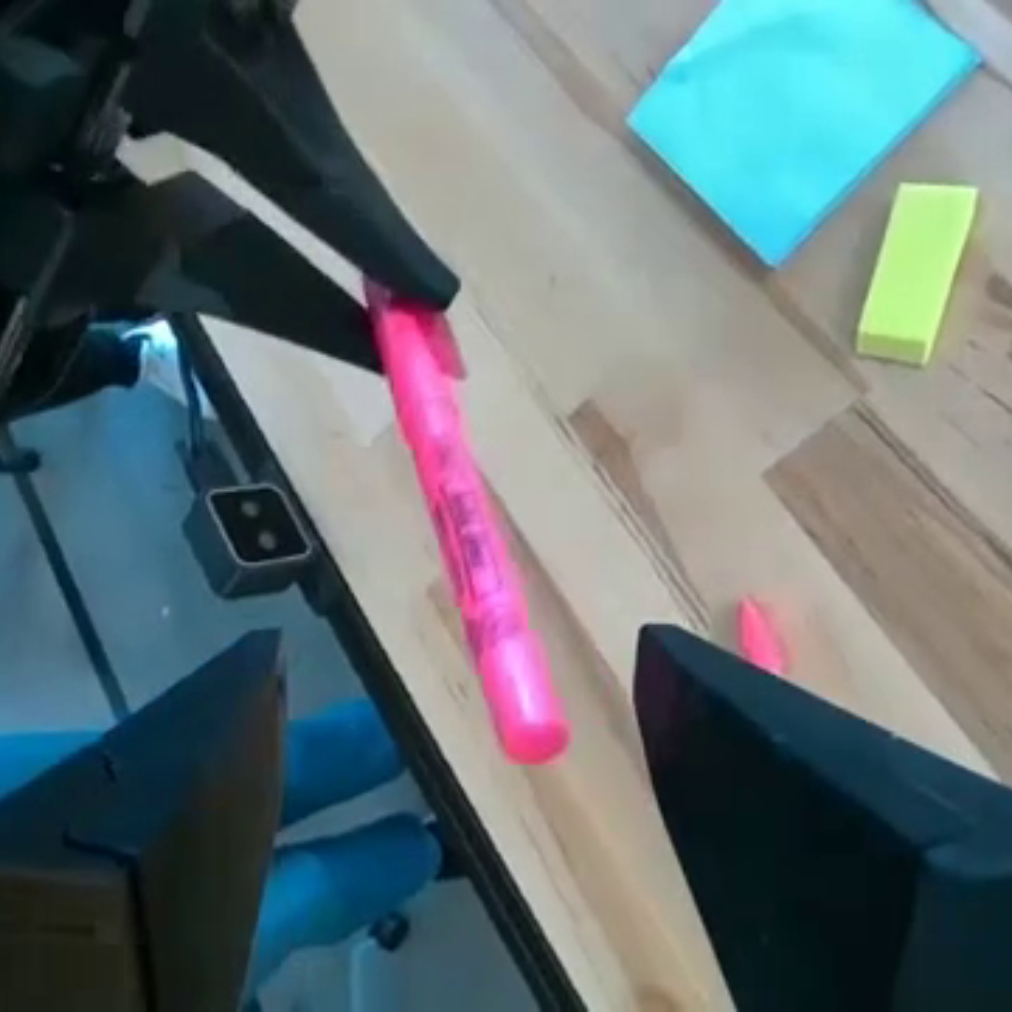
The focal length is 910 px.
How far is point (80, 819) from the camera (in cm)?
6.2
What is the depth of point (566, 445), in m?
0.348
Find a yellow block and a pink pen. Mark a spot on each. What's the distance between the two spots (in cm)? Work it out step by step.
Yellow block: pixel (937, 209), depth ≈ 25.9 cm
Pink pen: pixel (417, 349), depth ≈ 16.1 cm
Gap in the image plane ≈ 16.2 cm
Depth gap = 25.9 − 16.1 = 9.8 cm
Distance = √(gap in the image plane² + depth gap²) = √(16.2² + 9.8²) = 18.9 cm
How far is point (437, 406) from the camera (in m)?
0.147
